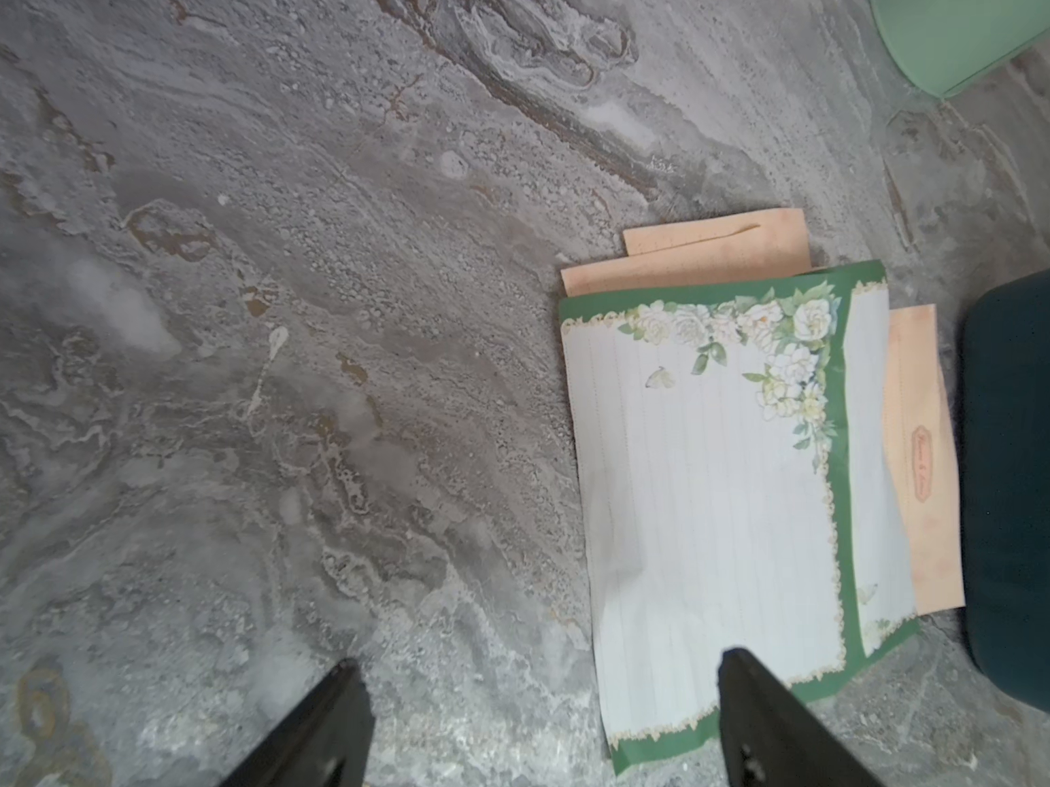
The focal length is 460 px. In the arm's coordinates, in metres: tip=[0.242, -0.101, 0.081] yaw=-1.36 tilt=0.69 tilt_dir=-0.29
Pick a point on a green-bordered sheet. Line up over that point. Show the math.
Green-bordered sheet: at (748, 545)
Spot straight below the gripper: (469, 590)
Error right in the picture: about 0.110 m
Error up in the picture: about 0.010 m
Picture right, in the arm's axes = (cos(yaw), sin(yaw)) = (cos(-1.36), sin(-1.36)) = (0.209, -0.978)
Picture up, in the arm's axes = (-sin(yaw), cos(yaw)) = (0.978, 0.209)
Move = error right * picture right + error up * picture up = 0.110 * (0.209, -0.978) + 0.010 * (0.978, 0.209) = (0.033, -0.105) m
New position = tip + move = (0.242, -0.101) + (0.033, -0.105) = (0.275, -0.206) m
Length of the move = sqrt(0.033^2 + (-0.105)^2) = 0.110 m
Lined up already (within 0.02 m)? 0.110 >= 0.02, so no
